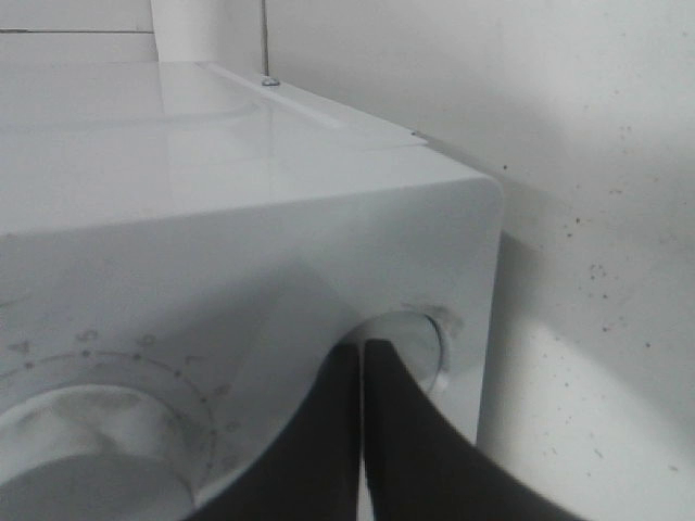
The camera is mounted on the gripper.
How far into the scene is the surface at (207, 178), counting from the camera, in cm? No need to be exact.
11 centimetres.
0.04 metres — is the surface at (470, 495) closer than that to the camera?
Nope.
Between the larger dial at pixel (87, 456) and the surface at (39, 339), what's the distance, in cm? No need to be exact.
2 centimetres.
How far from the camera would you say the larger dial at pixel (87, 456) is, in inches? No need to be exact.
3 inches.
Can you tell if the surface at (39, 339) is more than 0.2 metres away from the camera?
Nope.
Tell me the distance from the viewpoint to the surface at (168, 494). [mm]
90 millimetres.
